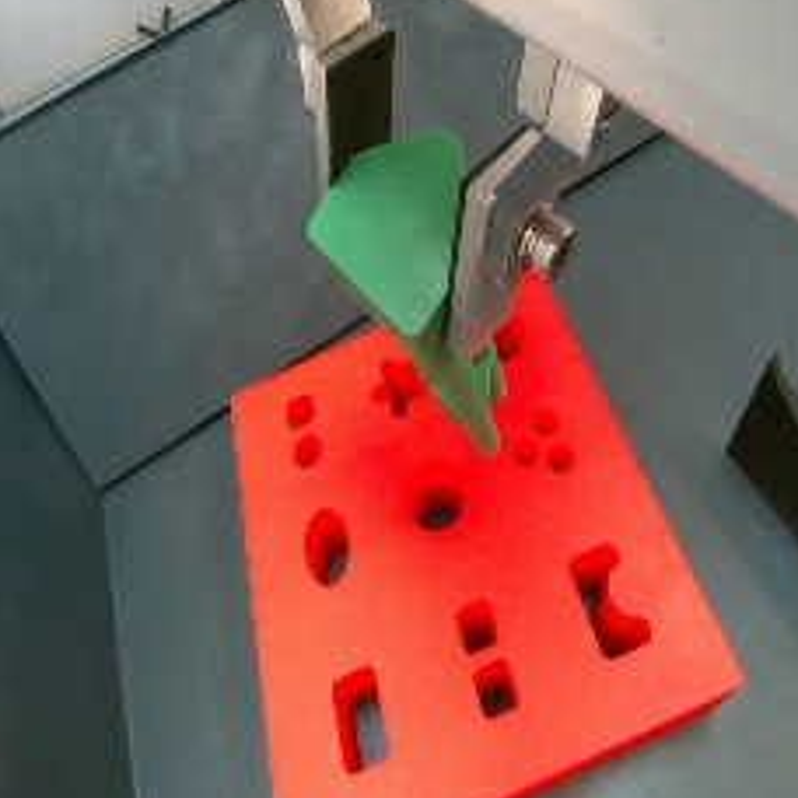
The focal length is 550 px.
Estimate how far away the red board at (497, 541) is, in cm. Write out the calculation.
True size ≈ 23.0 cm
Endpoints: (259, 653), (642, 474)
Apparent size = √((642 − 259)² + (653 − 474)²) = 423 px
Depth = focal length × true size / apparent size = 550 × 23.0 / 423 = 29.9 cm
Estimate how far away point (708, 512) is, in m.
0.341
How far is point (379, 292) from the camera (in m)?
0.136
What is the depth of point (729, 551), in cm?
32.9
